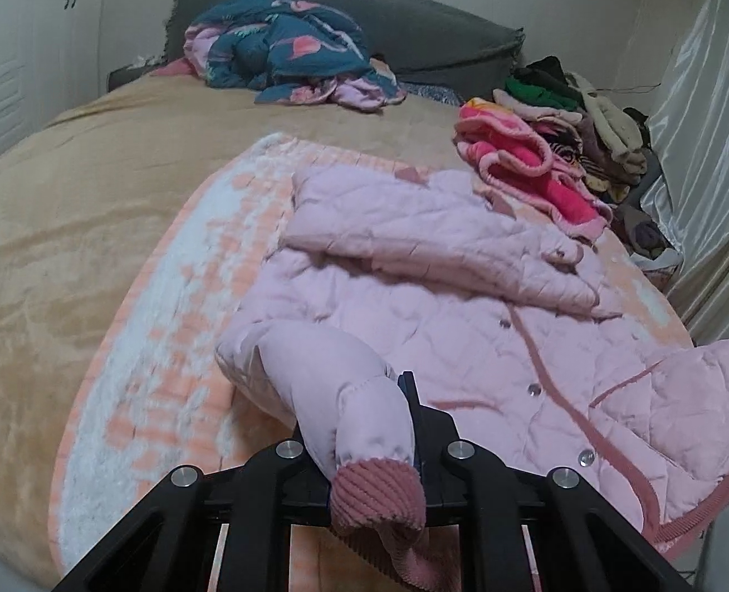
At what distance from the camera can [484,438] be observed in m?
0.248

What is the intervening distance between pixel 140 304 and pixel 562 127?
6.258 feet

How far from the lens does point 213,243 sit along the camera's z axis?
0.398m

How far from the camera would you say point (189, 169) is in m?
0.547

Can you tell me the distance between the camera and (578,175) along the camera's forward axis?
797 mm

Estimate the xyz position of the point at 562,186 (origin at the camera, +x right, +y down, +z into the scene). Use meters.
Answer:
(0.511, -0.286, 0.752)

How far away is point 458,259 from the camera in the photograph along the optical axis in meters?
0.360

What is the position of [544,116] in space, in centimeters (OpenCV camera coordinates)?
(91.1, -92.3, 139.6)

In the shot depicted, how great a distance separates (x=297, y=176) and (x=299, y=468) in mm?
466

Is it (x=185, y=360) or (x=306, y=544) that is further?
(x=185, y=360)

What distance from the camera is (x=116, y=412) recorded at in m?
0.215

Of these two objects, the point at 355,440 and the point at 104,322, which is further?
the point at 104,322

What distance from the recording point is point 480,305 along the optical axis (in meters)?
0.380

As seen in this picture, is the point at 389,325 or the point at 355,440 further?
the point at 389,325

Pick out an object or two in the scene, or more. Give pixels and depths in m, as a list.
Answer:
- orange cloud blanket [162,371]: 0.255 m
- sleeve cuff [377,496]: 0.058 m

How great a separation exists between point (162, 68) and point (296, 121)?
120.1 centimetres

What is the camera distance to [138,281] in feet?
1.068

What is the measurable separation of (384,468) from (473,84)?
7.220 ft
